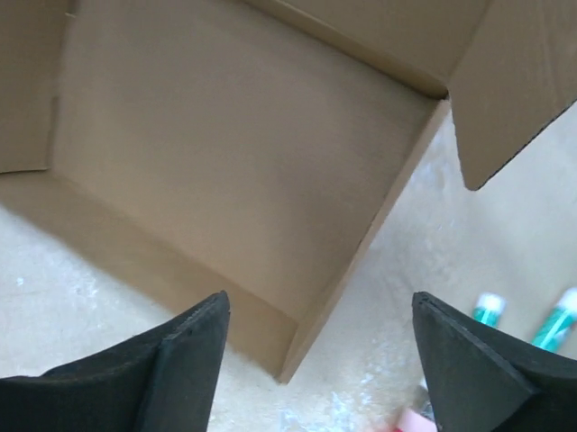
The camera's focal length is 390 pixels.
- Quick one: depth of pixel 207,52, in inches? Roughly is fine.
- 10 inches
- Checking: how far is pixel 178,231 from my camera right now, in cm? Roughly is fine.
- 29 centimetres
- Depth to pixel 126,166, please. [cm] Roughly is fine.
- 29 centimetres
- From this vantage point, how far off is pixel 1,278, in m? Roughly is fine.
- 0.31 metres
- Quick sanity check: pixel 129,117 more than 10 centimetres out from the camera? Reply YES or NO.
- YES
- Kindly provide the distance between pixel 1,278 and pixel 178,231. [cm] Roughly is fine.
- 14 centimetres
